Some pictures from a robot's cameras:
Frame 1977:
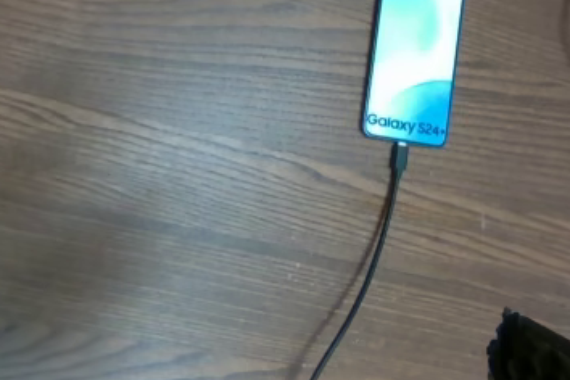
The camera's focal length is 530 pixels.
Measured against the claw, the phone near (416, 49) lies right.
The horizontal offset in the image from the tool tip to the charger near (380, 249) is 13.8 cm to the right.
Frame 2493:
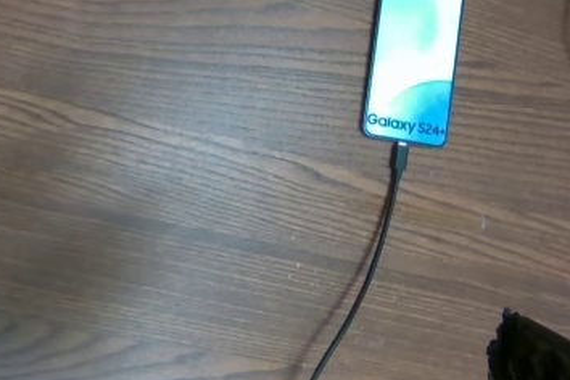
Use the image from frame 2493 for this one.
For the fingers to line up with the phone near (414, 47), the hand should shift 16.6 cm to the right.
